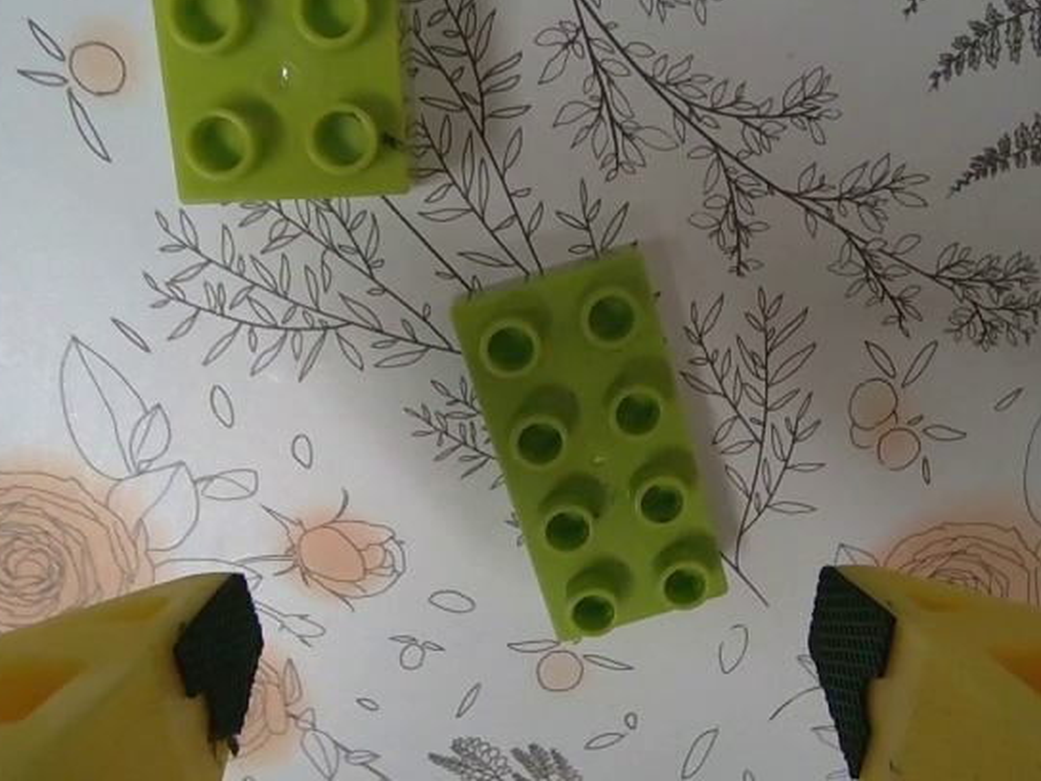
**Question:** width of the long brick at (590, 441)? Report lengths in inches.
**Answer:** 1.2 in

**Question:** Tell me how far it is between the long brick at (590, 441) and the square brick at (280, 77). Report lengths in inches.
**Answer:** 2.8 in

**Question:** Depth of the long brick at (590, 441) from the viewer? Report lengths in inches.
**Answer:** 4.8 in

